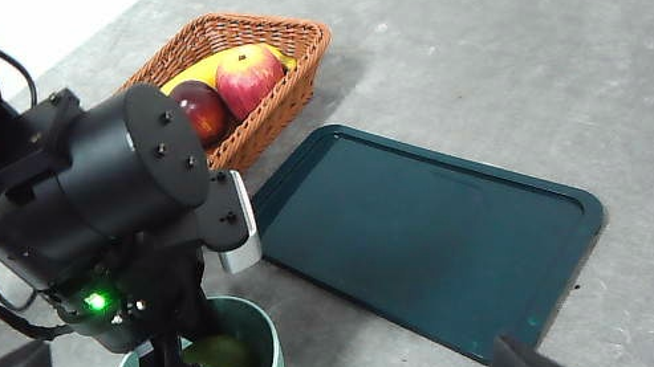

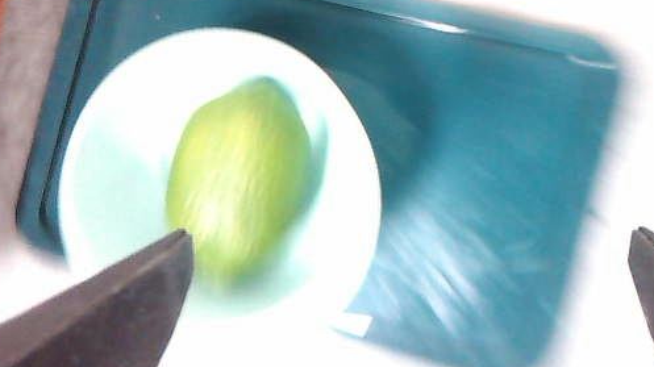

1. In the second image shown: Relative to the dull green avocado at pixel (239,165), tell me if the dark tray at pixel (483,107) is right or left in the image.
right
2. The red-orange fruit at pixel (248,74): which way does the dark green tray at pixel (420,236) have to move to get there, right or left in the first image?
left
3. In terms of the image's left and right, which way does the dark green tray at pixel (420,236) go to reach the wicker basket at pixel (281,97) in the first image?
left
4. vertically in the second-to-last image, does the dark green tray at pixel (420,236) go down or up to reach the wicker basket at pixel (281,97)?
up
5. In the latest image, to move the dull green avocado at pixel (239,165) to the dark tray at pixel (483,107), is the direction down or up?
up
